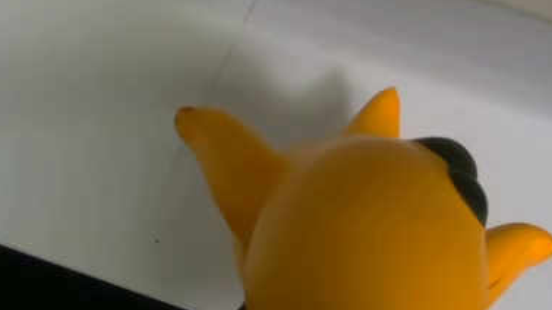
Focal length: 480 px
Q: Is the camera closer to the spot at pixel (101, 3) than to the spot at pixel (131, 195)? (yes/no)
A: No
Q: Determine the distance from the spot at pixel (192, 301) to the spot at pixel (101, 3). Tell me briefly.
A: About 154 millimetres.
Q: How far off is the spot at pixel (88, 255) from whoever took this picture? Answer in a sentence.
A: It's 199 millimetres away.
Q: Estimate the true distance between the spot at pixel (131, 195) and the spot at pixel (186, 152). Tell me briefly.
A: ~29 millimetres
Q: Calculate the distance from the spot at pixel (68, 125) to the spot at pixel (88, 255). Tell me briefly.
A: About 60 millimetres apart.
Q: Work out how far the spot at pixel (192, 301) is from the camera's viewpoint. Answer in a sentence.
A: I'd say 192 millimetres.
